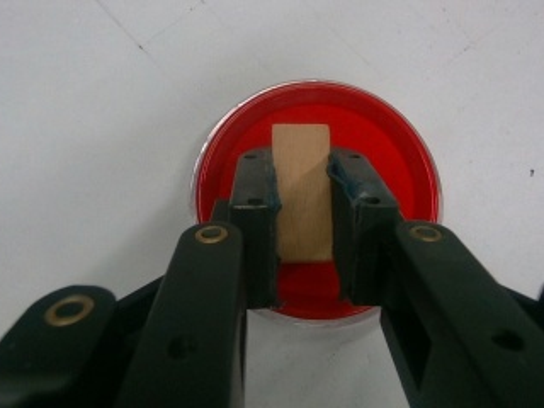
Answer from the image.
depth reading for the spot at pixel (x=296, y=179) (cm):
10.3
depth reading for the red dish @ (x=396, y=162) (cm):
11.9
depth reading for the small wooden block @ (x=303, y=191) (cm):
10.2
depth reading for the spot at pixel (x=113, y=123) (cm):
13.5
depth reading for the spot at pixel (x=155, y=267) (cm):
12.5
